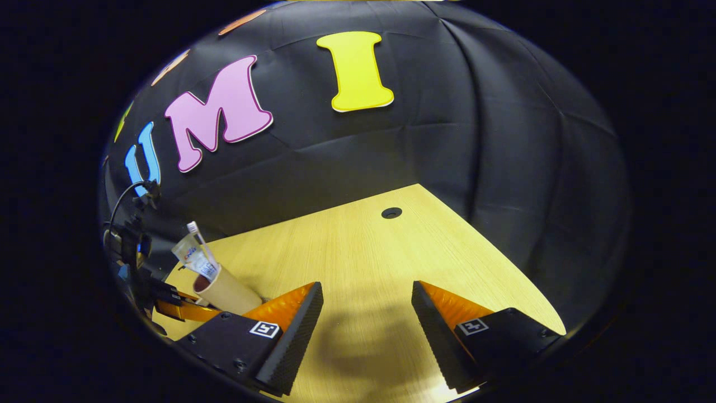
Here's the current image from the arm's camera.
Need to know how much deeper the desktop near (369, 252) is than the cup near (226, 290). Answer: around 174 millimeters
Calculate the distance from the cup near (226, 290) to the desktop near (369, 252). Answer: around 279 millimeters
Looking at this photo, would you say the surface at (376, 231) is nearer to the camera than the surface at (430, 174)? Answer: yes
What depth would a depth sensor at the camera report for the surface at (442, 173)? Answer: around 547 millimeters
